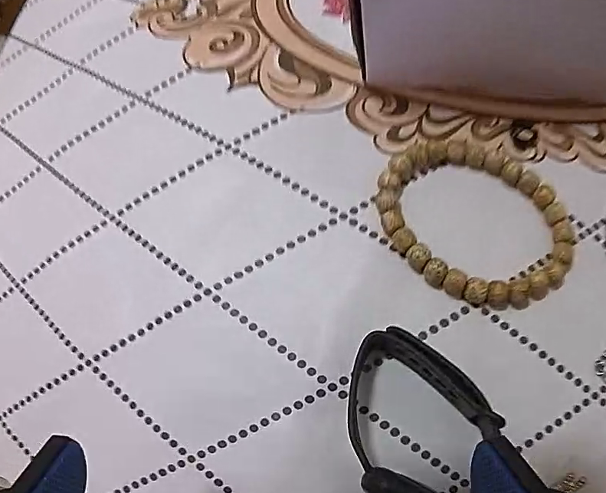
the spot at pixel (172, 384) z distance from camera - 0.181 metres
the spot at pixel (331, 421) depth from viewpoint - 0.168 metres
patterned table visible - yes
